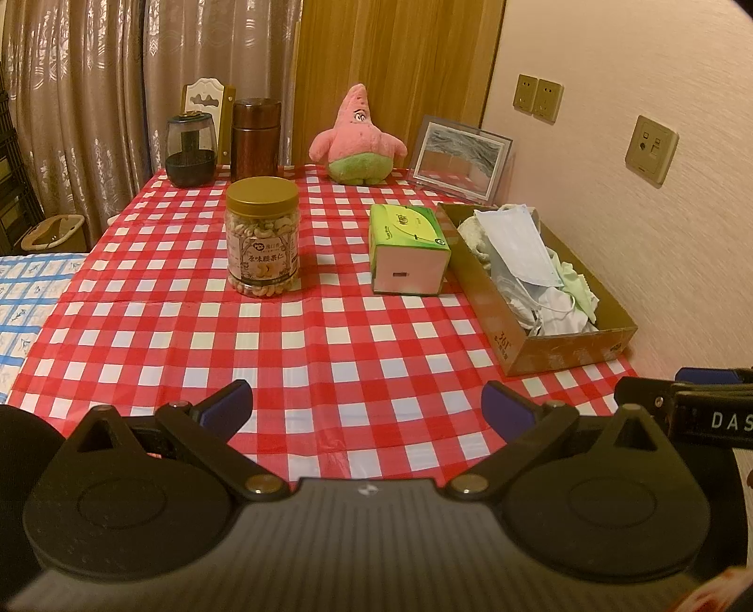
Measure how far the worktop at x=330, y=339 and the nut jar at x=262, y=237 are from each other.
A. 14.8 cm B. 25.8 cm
A. 14.8 cm
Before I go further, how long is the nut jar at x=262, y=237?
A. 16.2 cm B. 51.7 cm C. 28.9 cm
A. 16.2 cm
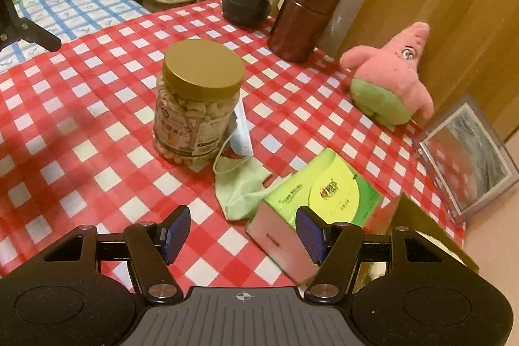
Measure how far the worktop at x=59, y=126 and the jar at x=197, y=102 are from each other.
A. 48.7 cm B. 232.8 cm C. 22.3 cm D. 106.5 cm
C. 22.3 cm
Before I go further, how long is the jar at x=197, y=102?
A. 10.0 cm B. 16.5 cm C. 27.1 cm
B. 16.5 cm
